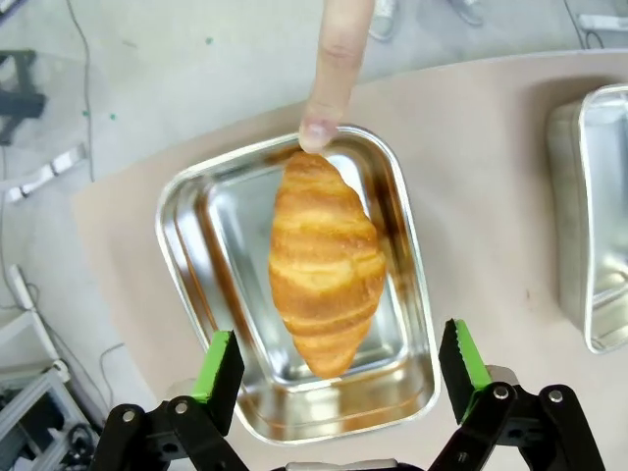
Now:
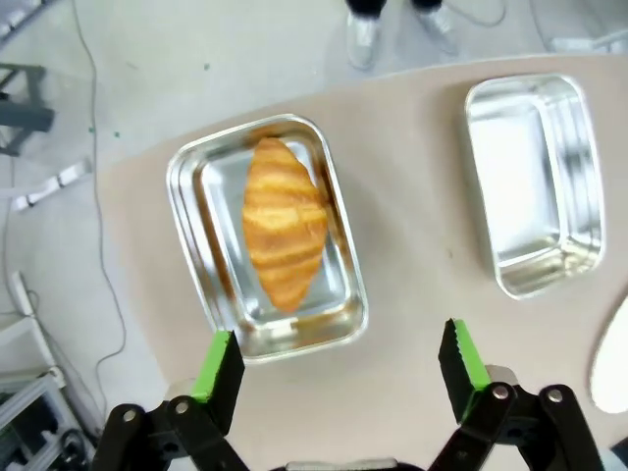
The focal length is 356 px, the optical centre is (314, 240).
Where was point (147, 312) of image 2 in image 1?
[148, 365]
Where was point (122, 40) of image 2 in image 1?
[115, 16]
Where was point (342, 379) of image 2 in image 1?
[387, 434]
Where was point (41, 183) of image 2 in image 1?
[34, 172]
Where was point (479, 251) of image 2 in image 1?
[558, 292]
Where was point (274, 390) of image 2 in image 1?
[306, 447]
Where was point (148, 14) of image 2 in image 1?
out of view
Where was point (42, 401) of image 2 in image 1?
[47, 397]
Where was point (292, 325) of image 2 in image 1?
[333, 385]
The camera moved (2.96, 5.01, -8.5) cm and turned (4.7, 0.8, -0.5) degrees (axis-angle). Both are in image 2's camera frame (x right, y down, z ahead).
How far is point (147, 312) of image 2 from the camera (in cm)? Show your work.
Same point in image 1: (148, 365)
Lens distortion: too large to triangulate
Estimated depth ≈ 33.7 cm
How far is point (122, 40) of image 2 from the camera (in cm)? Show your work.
Same point in image 1: (115, 16)
Lens distortion: too large to triangulate
Estimated depth ≈ 112.2 cm
